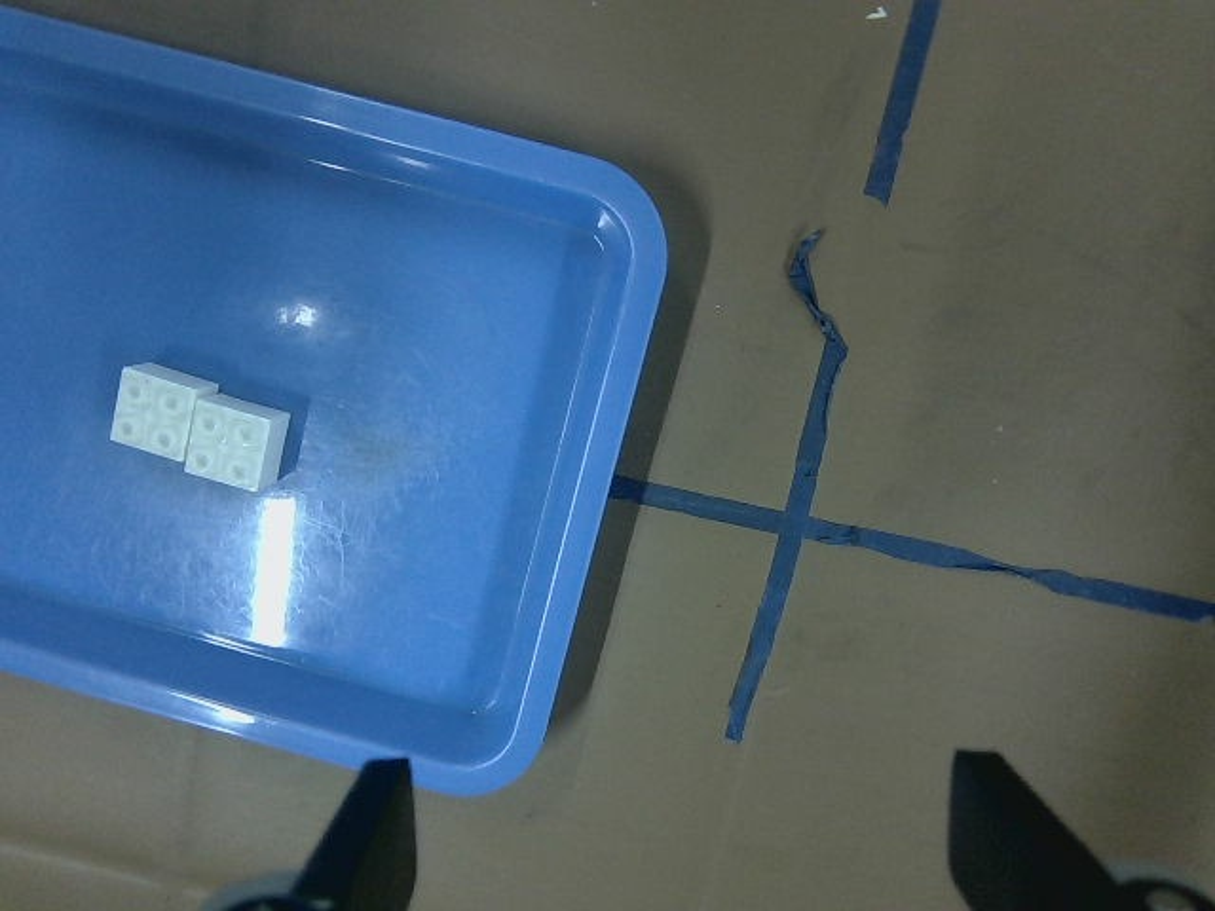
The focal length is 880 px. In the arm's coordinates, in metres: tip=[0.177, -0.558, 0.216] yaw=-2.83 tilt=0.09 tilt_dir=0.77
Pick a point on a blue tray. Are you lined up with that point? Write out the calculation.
Blue tray: at (414, 283)
Spot straight below the gripper: (681, 526)
Error right in the picture ≈ -0.109 m
Error up in the picture ≈ 0.103 m
Picture right, in the arm's axes = (cos(yaw), sin(yaw)) = (cos(-2.83), sin(-2.83)) = (-0.952, -0.307)
Picture up, in the arm's axes = (-sin(yaw), cos(yaw)) = (0.307, -0.952)
Move = error right × picture right + error up × picture up = -0.109 × (-0.952, -0.307) + 0.103 × (0.307, -0.952) = (0.135, -0.065) m
Goal = tip + move = (0.177, -0.558) + (0.135, -0.065) = (0.312, -0.623) m
Distance to move = √(0.135² + (-0.065)²) = 0.150 m
Lined up (within 0.02 m)? 0.150 ≥ 0.02, so no
